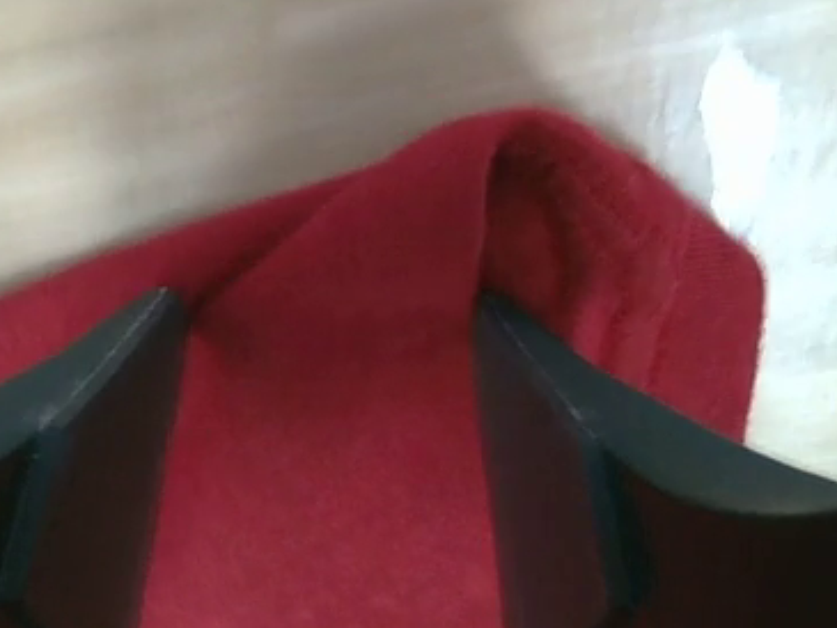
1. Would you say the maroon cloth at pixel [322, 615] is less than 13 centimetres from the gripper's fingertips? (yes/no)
yes
